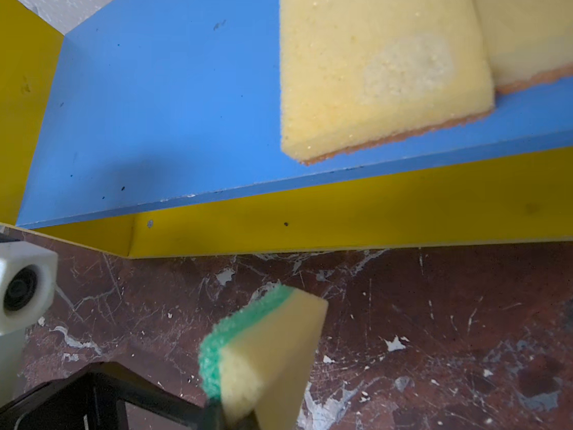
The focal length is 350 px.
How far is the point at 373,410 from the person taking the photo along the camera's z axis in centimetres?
25.4

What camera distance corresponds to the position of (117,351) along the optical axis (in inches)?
14.57

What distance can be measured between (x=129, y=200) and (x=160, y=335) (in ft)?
0.633

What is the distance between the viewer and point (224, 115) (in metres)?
0.193

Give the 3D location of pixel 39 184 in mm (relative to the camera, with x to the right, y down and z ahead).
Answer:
(-222, -26, 274)

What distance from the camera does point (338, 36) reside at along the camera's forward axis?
0.144 metres

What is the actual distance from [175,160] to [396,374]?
20.0 centimetres

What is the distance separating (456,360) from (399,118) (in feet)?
0.586

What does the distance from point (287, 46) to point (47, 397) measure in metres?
0.190

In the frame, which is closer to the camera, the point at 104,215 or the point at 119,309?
the point at 104,215

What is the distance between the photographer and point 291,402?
0.112 meters

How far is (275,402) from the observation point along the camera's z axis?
97mm

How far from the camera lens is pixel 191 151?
0.197m

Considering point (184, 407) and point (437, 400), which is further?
point (437, 400)

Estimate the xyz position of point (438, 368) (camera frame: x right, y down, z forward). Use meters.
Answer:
(0.094, 0.093, 0.247)

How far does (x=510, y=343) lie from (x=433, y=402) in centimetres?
5.7

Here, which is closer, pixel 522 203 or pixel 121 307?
pixel 522 203

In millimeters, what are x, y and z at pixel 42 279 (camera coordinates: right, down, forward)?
(-107, 27, 134)

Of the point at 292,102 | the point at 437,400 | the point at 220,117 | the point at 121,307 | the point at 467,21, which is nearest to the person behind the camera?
the point at 467,21

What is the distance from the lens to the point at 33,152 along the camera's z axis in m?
0.295

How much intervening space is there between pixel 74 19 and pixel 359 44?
70.4cm

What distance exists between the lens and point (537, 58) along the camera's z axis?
0.376ft

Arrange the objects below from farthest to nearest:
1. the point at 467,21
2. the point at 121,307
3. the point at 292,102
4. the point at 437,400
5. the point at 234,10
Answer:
the point at 121,307
the point at 437,400
the point at 234,10
the point at 292,102
the point at 467,21
